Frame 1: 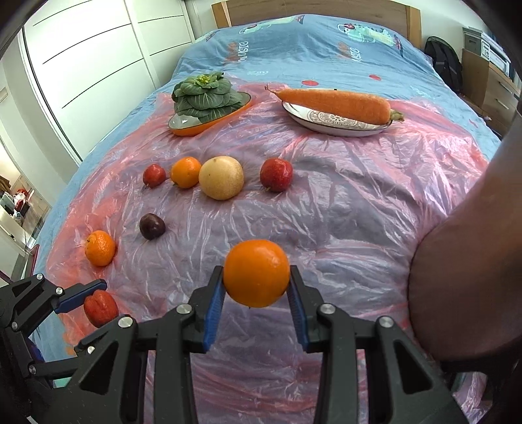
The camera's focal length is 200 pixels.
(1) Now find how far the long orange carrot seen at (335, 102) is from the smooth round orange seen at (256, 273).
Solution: Around 280 millimeters.
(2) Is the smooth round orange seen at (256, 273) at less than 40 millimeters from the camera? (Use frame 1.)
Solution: No.
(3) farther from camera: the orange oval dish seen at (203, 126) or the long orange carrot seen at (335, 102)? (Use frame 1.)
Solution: The orange oval dish lies farther out.
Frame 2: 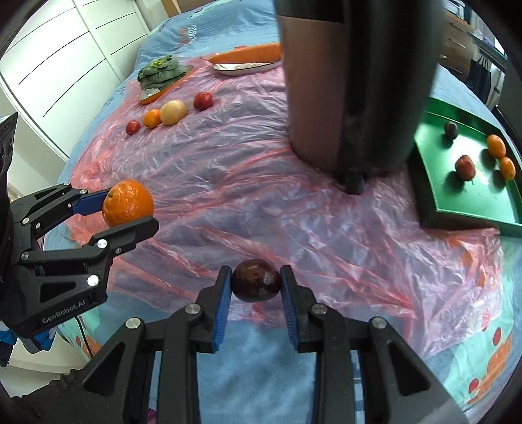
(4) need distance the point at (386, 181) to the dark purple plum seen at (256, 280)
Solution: Around 163 millimeters.
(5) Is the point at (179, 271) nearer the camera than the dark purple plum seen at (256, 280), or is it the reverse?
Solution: Closer: the dark purple plum seen at (256, 280)
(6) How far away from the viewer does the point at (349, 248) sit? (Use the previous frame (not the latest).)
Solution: I'd estimate 150 millimeters.
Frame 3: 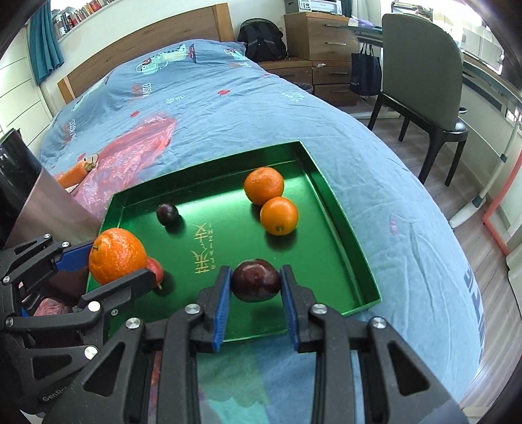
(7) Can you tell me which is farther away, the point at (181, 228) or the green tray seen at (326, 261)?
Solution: Farther: the point at (181, 228)
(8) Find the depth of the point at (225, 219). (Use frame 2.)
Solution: 188 millimeters.
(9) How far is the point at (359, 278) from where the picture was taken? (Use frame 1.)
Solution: The depth is 136 millimeters.
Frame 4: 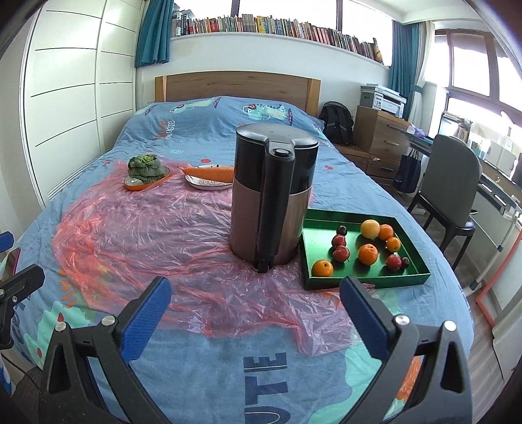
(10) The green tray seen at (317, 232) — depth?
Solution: That's 458 millimeters.
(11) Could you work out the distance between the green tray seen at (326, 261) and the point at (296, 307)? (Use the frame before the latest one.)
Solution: That's roughly 112 millimeters.
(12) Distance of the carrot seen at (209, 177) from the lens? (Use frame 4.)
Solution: It's about 606 millimeters away.
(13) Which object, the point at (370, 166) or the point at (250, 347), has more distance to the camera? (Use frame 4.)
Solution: The point at (370, 166), by depth.
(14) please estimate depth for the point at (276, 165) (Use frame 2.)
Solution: Somewhere near 209 millimeters.
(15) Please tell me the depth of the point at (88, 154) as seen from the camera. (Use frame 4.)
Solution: That's 1027 millimeters.
